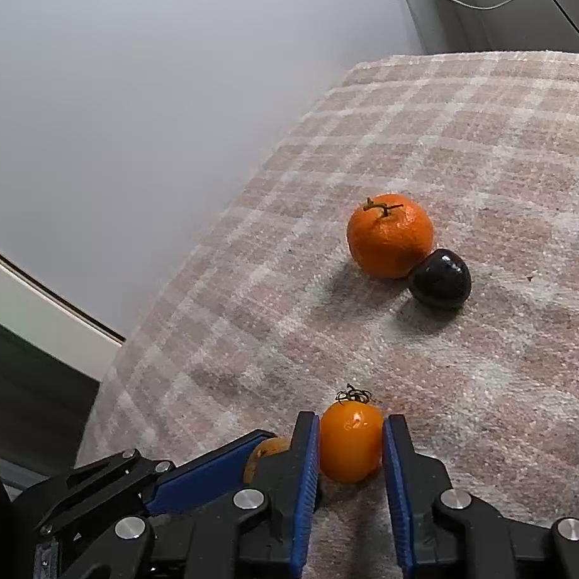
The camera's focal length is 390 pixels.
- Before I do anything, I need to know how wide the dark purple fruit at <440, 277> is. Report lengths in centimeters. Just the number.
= 2.3
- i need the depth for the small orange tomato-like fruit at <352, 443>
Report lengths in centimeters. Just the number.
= 12.3
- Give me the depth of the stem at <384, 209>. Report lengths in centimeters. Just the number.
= 15.5
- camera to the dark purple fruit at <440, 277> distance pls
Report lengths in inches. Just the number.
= 5.6
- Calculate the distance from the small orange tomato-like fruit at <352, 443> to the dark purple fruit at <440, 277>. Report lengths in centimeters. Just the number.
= 6.9
